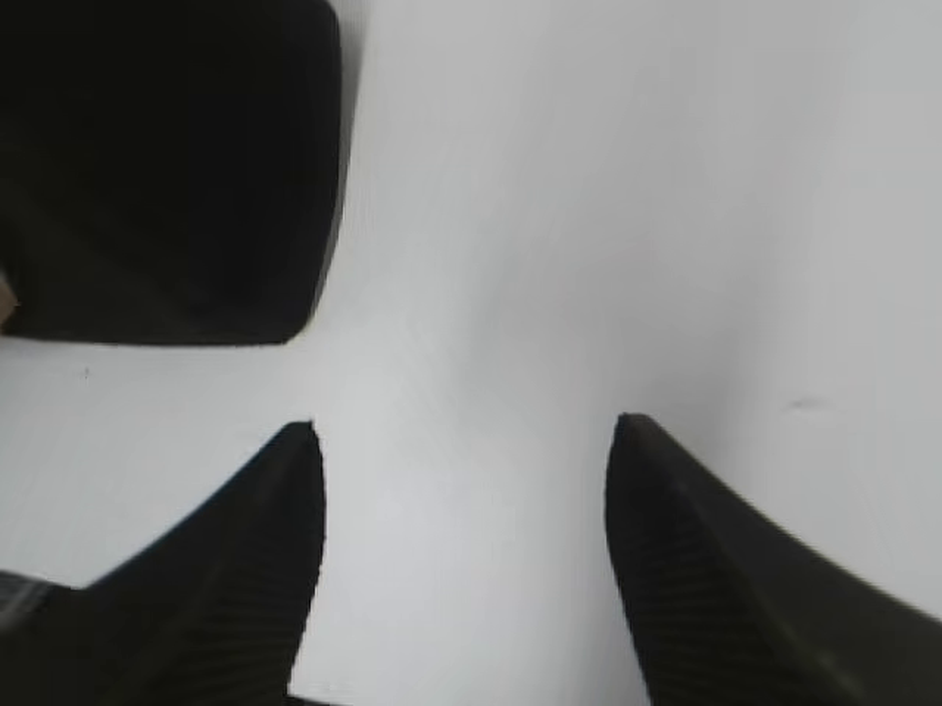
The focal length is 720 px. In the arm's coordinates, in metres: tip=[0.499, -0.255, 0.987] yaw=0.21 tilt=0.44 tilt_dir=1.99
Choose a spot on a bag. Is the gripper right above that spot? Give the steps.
Bag: at (164, 163)
Going straight down, the gripper lands at: (502, 384)
Offset right in the picture ~ -0.096 m
Offset up in the picture ~ 0.074 m
Picture right, in the arm's axes = (cos(yaw), sin(yaw)) = (cos(0.21), sin(0.21)) = (0.978, 0.208)
Picture up, in the arm's axes = (-sin(yaw), cos(yaw)) = (-0.208, 0.978)
Move = offset right * picture right + offset up * picture up = -0.096 * (0.978, 0.208) + 0.074 * (-0.208, 0.978) = (-0.109, 0.052) m
Goal = tip + move = (0.499, -0.255) + (-0.109, 0.052) = (0.390, -0.203) m
Length of the move = sqrt((-0.109)**2 + 0.052**2) = 0.121 m
Lined up (within 0.02 m)? 0.121 >= 0.02, so no
